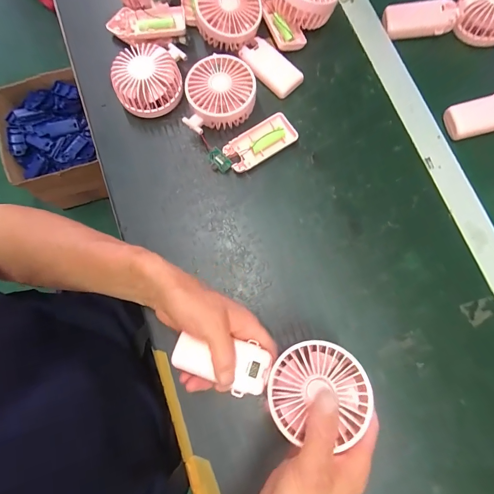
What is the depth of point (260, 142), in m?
0.401
